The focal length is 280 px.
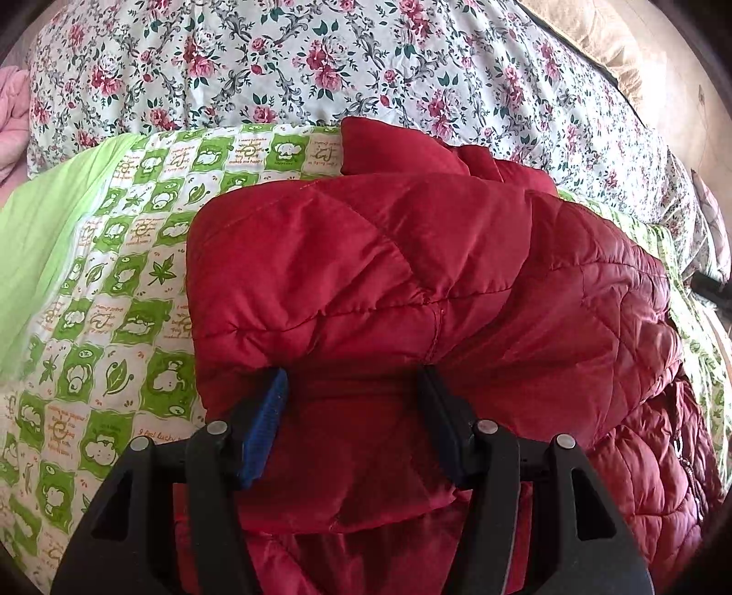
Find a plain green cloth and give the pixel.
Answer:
(41, 238)

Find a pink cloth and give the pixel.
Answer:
(12, 115)

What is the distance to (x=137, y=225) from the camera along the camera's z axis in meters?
0.205

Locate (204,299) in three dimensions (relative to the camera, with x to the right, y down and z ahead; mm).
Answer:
(-56, 0, 97)

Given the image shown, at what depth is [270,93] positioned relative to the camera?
0.240m

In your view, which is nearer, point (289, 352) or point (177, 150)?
point (289, 352)

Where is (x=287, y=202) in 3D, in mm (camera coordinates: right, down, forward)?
(-26, -39, 106)

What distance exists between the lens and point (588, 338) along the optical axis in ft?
0.337

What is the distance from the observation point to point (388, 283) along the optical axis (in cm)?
10.5

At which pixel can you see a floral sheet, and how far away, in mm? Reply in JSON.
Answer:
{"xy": [366, 64], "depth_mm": 225}

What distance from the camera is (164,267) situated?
192 mm

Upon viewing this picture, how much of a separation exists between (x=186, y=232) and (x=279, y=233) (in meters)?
0.161

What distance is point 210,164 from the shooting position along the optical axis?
24.1 cm

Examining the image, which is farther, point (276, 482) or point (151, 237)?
point (151, 237)

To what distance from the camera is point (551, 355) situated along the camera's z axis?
106 millimetres

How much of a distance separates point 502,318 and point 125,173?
38.0cm

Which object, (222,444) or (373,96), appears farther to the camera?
(373,96)

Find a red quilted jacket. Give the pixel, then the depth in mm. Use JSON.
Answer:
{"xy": [412, 284], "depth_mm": 106}

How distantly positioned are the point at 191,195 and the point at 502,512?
12.20 inches

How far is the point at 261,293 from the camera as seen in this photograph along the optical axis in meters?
0.099

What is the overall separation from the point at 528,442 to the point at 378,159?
227mm

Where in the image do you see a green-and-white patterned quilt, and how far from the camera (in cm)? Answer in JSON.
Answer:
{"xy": [115, 321], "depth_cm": 15.4}
